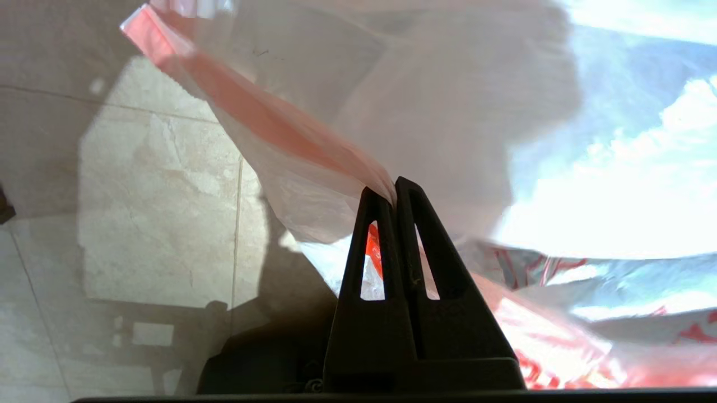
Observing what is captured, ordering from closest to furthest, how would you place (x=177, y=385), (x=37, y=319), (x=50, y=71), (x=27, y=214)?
1. (x=50, y=71)
2. (x=27, y=214)
3. (x=37, y=319)
4. (x=177, y=385)

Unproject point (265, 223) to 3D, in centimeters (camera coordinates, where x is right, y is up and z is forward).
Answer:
(-13.1, -2.2, 53.6)

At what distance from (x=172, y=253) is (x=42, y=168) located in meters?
0.196

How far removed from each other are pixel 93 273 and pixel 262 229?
0.927ft

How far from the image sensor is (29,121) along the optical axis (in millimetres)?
443

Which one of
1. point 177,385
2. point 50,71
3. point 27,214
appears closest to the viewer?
point 50,71

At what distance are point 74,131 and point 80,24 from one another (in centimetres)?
12.9

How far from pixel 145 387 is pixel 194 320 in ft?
0.759

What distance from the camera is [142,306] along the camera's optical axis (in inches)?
24.05

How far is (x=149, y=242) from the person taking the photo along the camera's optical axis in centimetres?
54.4

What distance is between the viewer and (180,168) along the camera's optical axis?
1.585 ft

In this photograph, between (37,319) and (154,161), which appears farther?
(37,319)

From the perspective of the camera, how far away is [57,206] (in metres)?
0.506

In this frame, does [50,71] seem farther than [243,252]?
No

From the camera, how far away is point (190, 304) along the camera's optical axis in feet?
2.015

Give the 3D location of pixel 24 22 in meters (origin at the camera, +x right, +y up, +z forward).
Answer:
(-0.354, 0.201, 0.392)

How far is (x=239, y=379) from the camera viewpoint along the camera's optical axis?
0.570 meters

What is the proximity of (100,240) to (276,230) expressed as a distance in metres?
0.260

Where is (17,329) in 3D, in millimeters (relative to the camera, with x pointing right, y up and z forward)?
(-576, -208, 623)

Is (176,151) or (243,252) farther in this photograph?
(243,252)

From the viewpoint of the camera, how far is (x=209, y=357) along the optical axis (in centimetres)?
69.0

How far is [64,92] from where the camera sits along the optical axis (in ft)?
1.406

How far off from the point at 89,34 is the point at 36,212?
27.2 centimetres
